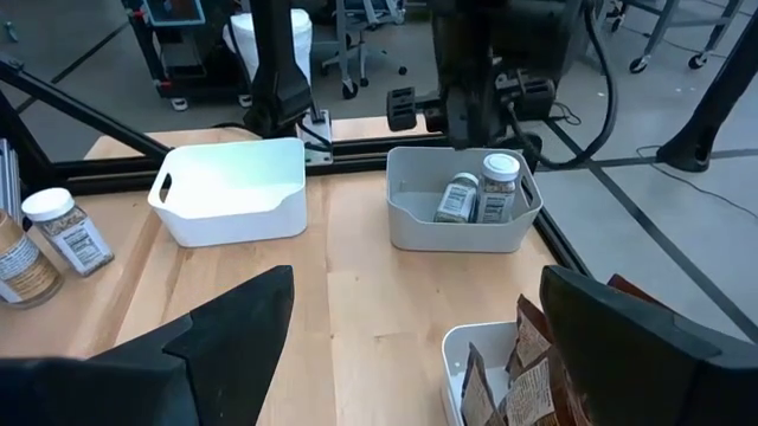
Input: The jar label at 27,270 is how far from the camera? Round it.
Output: 42 centimetres.
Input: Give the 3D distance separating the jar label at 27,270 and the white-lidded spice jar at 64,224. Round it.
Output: 6 centimetres.
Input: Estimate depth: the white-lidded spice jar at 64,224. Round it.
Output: 43 centimetres.
